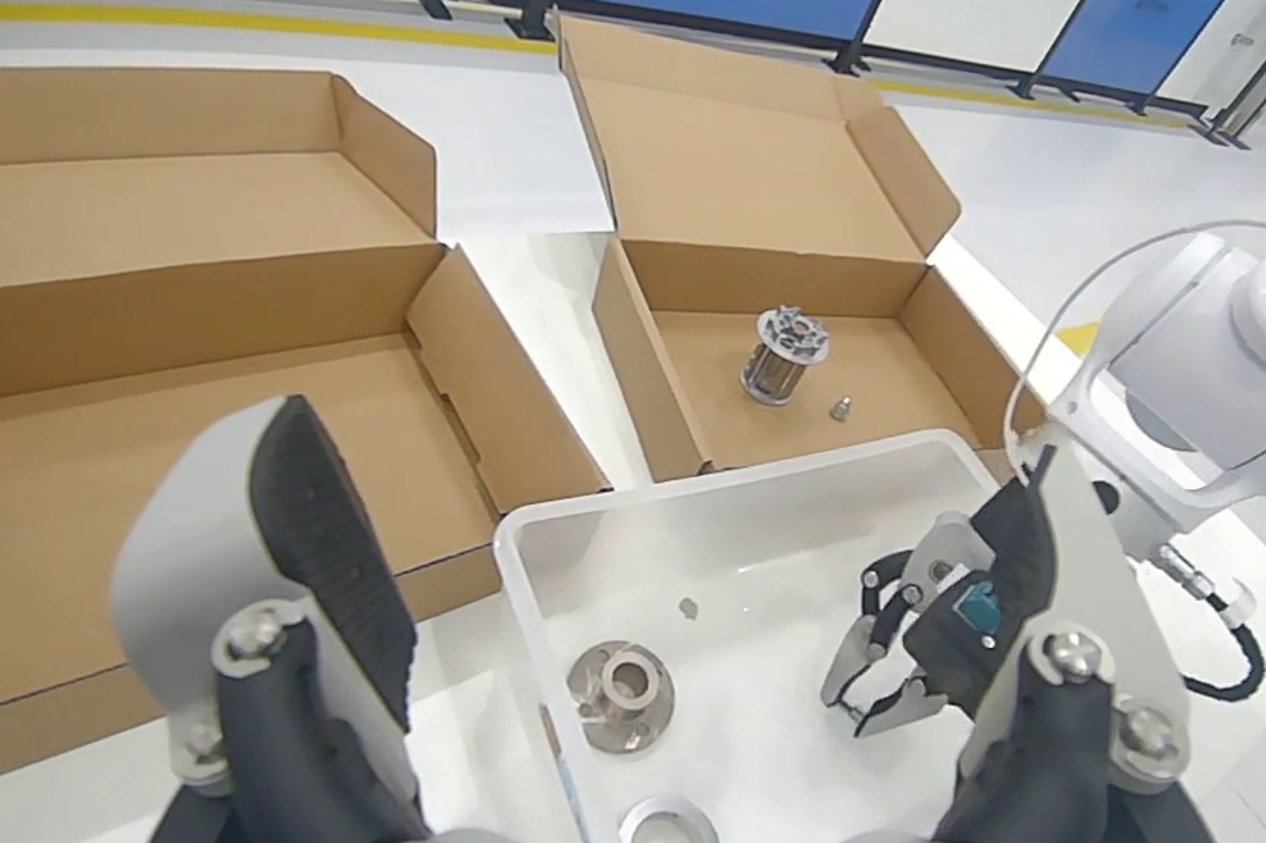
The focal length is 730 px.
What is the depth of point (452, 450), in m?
0.455
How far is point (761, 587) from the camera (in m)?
0.458
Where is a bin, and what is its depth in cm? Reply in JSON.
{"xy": [739, 482], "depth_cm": 39.2}
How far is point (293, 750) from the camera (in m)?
0.075
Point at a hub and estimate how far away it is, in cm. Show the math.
Pixel: (621, 691)
Endpoints: (606, 642), (642, 752)
Apparent size = sqrt((642 - 606)**2 + (752 - 642)**2) = 116 px
Physical size ~ 5.8 cm
Depth = focal length * physical size / apparent size = 730 * 5.8 / 116 = 36.5 cm
